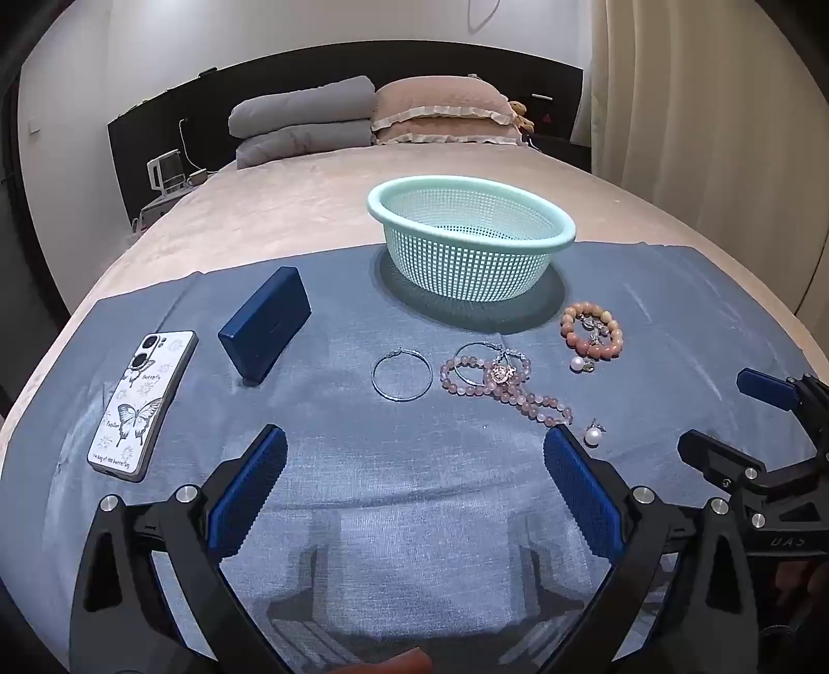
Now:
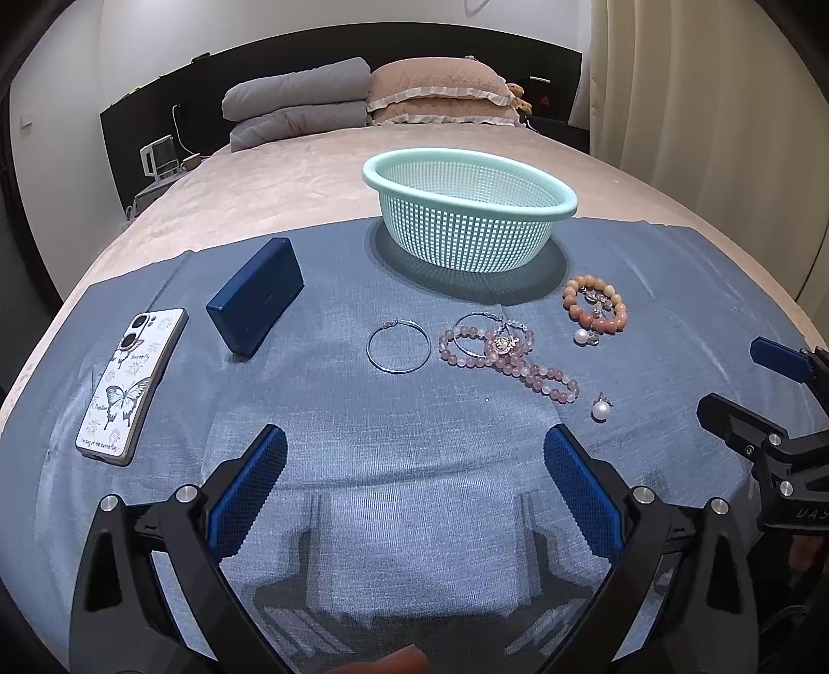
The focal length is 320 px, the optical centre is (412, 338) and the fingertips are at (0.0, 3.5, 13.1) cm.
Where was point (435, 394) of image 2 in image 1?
[435, 421]
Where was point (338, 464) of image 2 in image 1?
[345, 486]
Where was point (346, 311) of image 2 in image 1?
[352, 340]
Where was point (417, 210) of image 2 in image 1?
[420, 243]
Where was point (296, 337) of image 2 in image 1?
[303, 364]
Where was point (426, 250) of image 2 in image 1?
[428, 280]
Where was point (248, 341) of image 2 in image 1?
[257, 367]
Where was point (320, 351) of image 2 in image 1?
[327, 378]
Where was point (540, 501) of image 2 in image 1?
[534, 521]
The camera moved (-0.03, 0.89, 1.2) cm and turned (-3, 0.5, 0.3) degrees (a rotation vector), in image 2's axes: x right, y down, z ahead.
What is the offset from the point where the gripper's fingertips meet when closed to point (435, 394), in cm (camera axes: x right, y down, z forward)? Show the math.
Same point in image 1: (435, 421)
Lens distortion: small
With the camera's turn undone = (435, 421) rotated by (3, -0.5, -0.3) degrees = (432, 403)
Disparity in y = 403 - 394 = 9 px, too small to triangulate
Estimated depth ≈ 19.2 cm
Right of the camera = (x - centre x) * depth / focal length = (435 - 412) * 19.2 / 320 = 1.4 cm
Down from the camera = (y - centre y) * depth / focal length = (394 - 338) * 19.2 / 320 = 3.4 cm
Offset = (right, down, depth) - fingertips = (1.4, 3.4, 19.2) - (0.0, 3.5, 13.1) = (1.4, -0.1, 6.1) cm
Between the fingers? no
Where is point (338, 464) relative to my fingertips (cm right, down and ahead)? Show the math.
Same point in image 1: (345, 486)
Lens distortion: small
With the camera's turn undone = (345, 486) rotated by (3, -0.5, -0.3) degrees = (344, 467)
Disparity in x = 344 - 338 = 6 px, too small to triangulate
Estimated depth ≈ 15.9 cm
Right of the camera ≈ -4.0 cm
Down from the camera ≈ 6.8 cm
Offset = (right, down, depth) - fingertips = (-4.0, 6.8, 15.9) - (0.0, 3.5, 13.1) = (-4.0, 3.3, 2.8) cm
Between the fingers? no
